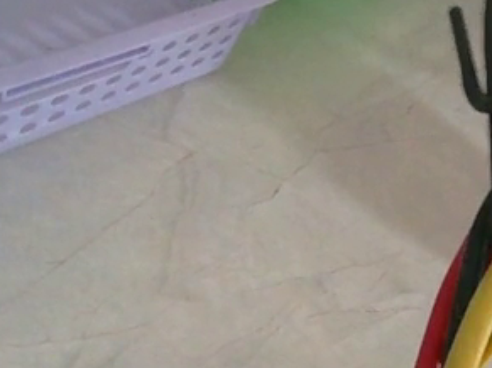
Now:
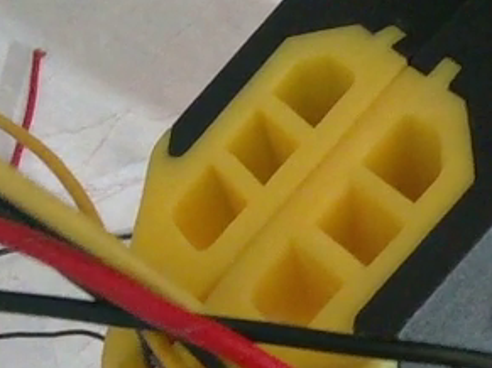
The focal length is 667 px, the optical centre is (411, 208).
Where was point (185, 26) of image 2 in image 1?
[445, 191]
